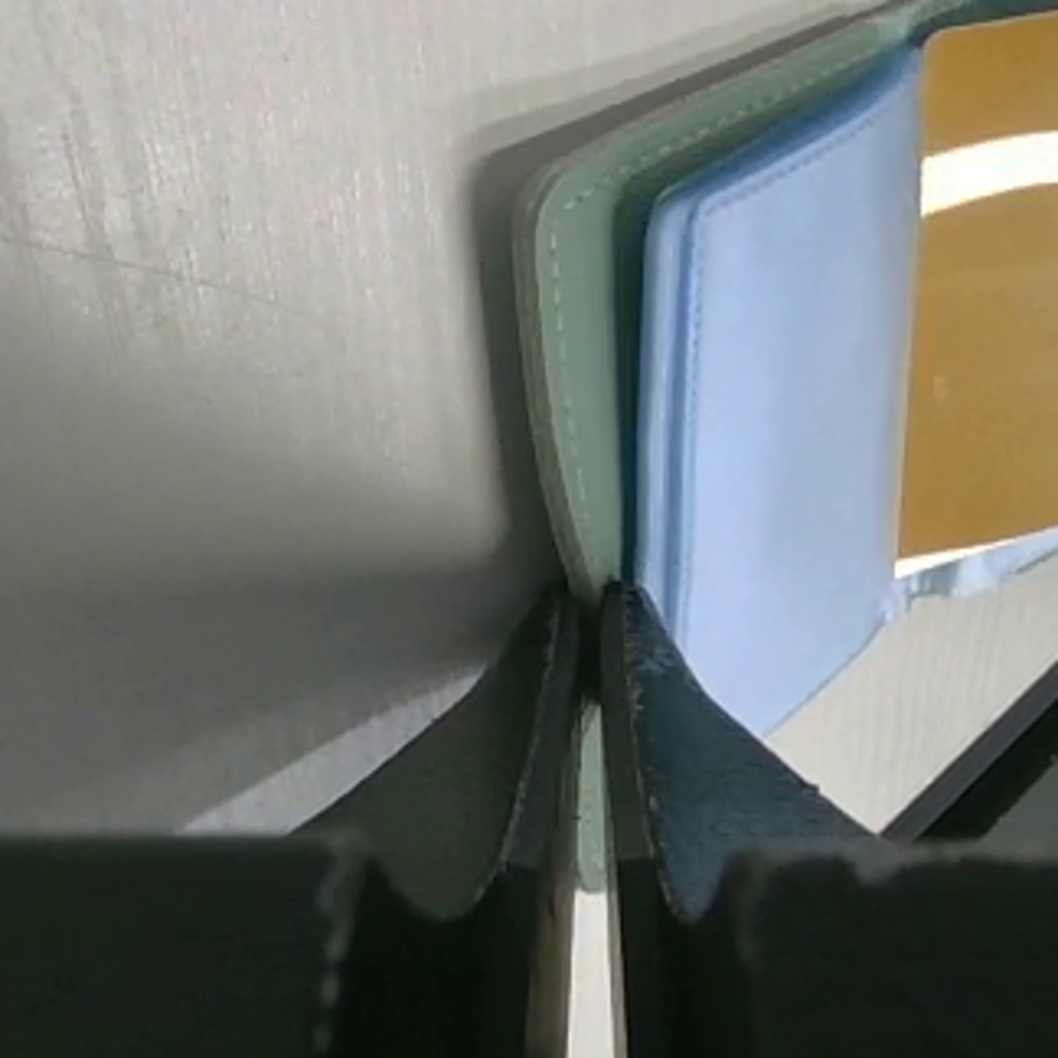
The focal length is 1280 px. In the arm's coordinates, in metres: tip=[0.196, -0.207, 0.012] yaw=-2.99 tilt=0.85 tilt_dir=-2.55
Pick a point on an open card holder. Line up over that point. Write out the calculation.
Open card holder: at (765, 413)
Going straight down, the gripper lands at: (570, 598)
Error right in the image ≈ 0.021 m
Error up in the image ≈ 0.021 m
Image right, in the arm's axes = (cos(yaw), sin(yaw)) = (cos(-2.99), sin(-2.99)) = (-0.989, -0.151)
Image up, in the arm's axes = (-sin(yaw), cos(yaw)) = (0.151, -0.989)
Move = error right × image right + error up × image up = 0.021 × (-0.989, -0.151) + 0.021 × (0.151, -0.989) = (-0.018, -0.024) m
New position = tip + move = (0.196, -0.207) + (-0.018, -0.024) = (0.178, -0.231) m
Distance to move = √((-0.018)² + (-0.024)²) = 0.030 m
Lined up before moving (within 0.02 m)? 0.030 ≥ 0.02, so no
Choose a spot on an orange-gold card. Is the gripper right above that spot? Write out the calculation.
Orange-gold card: at (1036, 282)
Going straight down, the gripper lands at: (570, 598)
Error right in the image ≈ 0.078 m
Error up in the image ≈ 0.020 m
Image right, in the arm's axes = (cos(yaw), sin(yaw)) = (cos(-2.99), sin(-2.99)) = (-0.989, -0.151)
Image up, in the arm's axes = (-sin(yaw), cos(yaw)) = (0.151, -0.989)
Move = error right × image right + error up × image up = 0.078 × (-0.989, -0.151) + 0.020 × (0.151, -0.989) = (-0.074, -0.032) m
New position = tip + move = (0.196, -0.207) + (-0.074, -0.032) = (0.122, -0.239) m
Distance to move = √((-0.074)² + (-0.032)²) = 0.081 m
Lined up (within 0.02 m)? 0.081 ≥ 0.02, so no
